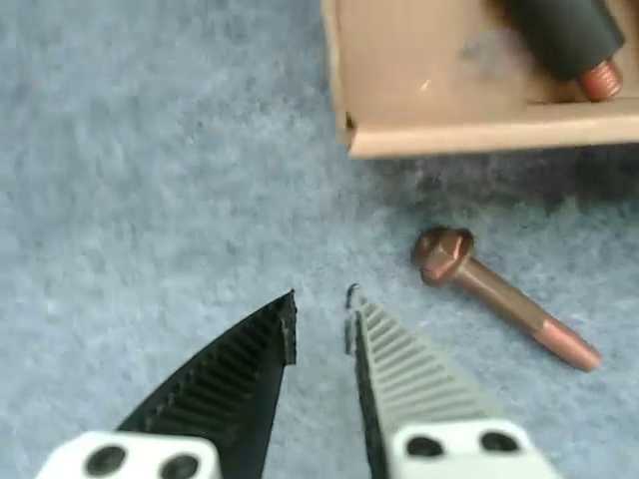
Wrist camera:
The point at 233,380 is 0.058 m above the work surface.
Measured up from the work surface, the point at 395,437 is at 0.077 m.
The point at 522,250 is 0.000 m above the work surface.
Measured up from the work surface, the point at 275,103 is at 0.000 m.
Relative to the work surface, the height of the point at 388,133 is 0.052 m.
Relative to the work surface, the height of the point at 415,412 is 0.070 m.
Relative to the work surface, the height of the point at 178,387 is 0.063 m.
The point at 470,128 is 0.051 m above the work surface.
